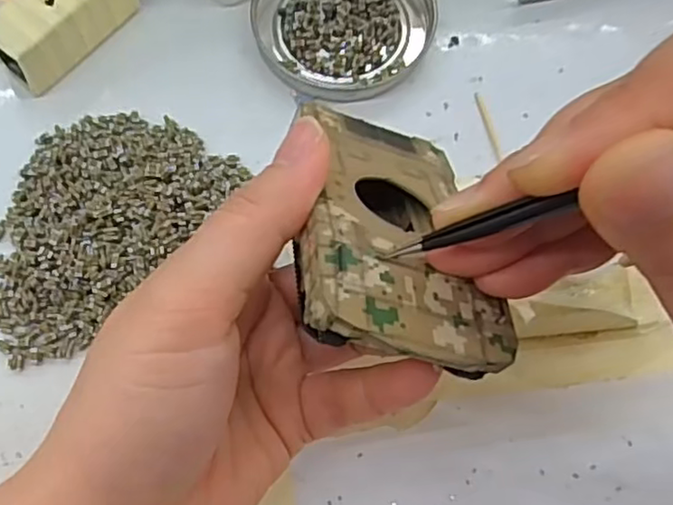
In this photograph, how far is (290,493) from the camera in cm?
22.3

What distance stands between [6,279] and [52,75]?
9.4 cm

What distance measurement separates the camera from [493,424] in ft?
0.80

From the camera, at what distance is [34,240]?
0.806ft

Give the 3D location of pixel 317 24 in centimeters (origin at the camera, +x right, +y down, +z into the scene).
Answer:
(-1.0, -9.9, 30.5)

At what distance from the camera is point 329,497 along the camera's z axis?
0.23m

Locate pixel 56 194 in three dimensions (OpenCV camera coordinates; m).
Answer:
(-0.115, -0.023, 0.256)

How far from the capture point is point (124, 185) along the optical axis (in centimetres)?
26.3

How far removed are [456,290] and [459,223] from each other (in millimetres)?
21

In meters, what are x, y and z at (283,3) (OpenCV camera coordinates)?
(-0.026, -0.109, 0.308)

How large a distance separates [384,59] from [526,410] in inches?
6.39

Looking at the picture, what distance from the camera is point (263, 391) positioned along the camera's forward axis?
190mm

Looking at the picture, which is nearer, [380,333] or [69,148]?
[380,333]

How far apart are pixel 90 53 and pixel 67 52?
0.01m

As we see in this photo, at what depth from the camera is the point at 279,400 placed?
7.44 inches

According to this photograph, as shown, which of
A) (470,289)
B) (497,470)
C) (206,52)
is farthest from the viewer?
(206,52)

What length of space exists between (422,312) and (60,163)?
18.4 centimetres

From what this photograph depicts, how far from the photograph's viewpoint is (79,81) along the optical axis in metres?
0.29

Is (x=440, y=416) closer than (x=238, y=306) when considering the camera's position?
No

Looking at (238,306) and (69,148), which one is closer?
(238,306)

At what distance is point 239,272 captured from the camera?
5.85 inches

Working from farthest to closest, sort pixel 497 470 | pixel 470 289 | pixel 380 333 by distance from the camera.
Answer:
pixel 497 470 > pixel 470 289 > pixel 380 333
